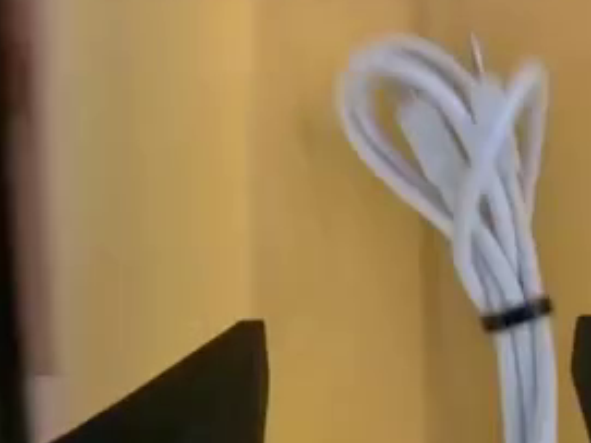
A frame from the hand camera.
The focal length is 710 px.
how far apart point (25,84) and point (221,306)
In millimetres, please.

68 millimetres

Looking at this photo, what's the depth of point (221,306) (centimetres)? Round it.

16 centimetres

